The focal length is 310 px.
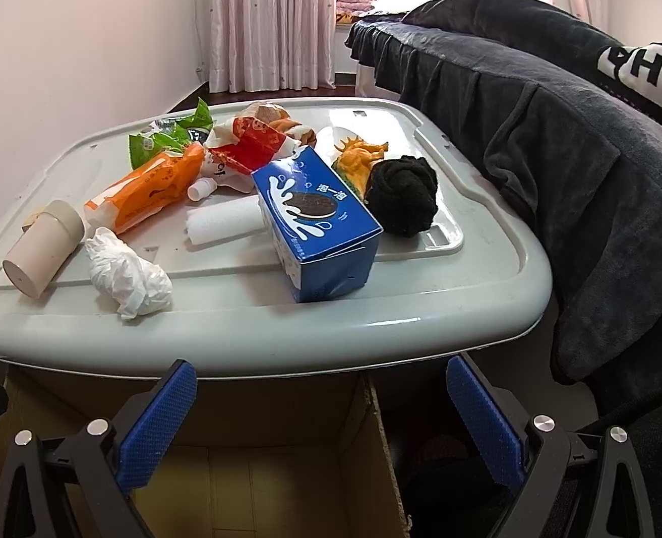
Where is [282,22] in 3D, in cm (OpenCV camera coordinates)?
(-28.6, -151.1, 143.7)

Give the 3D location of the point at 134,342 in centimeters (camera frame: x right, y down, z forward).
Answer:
(-12.1, 4.5, 15.9)

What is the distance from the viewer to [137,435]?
2.41 inches

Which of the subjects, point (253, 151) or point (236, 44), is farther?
point (236, 44)

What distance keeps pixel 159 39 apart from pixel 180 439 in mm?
1627

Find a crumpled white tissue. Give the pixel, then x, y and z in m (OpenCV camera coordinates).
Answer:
(127, 278), at (-0.115, 0.005, 0.149)

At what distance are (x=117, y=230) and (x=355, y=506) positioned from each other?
39.9cm

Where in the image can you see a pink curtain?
(268,6)

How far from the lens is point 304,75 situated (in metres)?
1.735

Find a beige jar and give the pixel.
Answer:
(44, 248)

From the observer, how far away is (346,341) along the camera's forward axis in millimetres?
173

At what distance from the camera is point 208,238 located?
21.5 cm

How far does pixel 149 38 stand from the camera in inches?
36.40

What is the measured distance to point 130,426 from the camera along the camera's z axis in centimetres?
6.3

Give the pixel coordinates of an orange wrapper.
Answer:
(147,187)

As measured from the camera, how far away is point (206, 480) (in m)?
0.366

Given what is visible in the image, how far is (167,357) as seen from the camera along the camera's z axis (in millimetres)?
159

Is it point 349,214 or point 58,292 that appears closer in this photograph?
point 349,214

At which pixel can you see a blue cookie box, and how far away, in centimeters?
(319, 228), 15.6 centimeters

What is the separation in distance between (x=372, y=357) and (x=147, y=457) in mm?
135

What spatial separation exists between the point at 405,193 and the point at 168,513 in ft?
1.752

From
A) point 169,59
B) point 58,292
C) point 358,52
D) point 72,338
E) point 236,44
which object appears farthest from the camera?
point 236,44

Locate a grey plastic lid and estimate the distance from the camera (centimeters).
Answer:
[238,329], 17.0 centimeters
